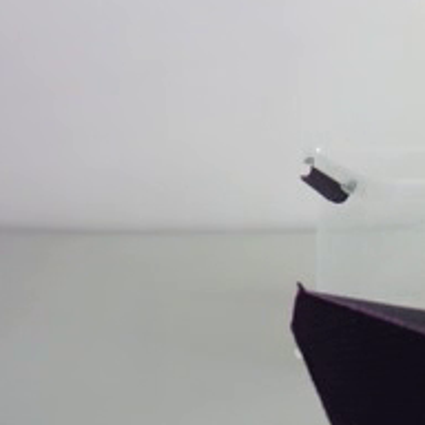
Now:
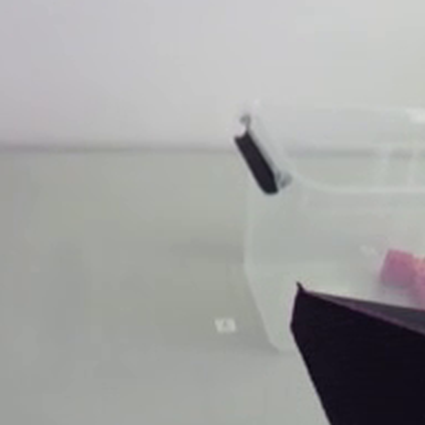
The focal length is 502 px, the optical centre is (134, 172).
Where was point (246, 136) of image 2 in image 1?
[312, 171]
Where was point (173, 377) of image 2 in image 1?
[257, 398]
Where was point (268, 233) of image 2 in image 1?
[341, 248]
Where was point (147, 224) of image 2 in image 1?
[220, 285]
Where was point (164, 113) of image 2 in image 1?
[231, 196]
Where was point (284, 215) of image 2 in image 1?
[354, 221]
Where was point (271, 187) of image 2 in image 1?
[339, 197]
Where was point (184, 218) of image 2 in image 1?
[256, 279]
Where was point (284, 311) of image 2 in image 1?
hidden
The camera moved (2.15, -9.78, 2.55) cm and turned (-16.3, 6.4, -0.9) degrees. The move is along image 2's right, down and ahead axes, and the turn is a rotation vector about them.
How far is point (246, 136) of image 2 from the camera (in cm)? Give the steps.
Same point in image 1: (312, 171)
Lens distortion: too large to triangulate
Depth ≈ 42.7 cm
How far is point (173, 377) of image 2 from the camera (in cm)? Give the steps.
Same point in image 1: (257, 398)
Lens distortion: too large to triangulate
Depth ≈ 39.4 cm
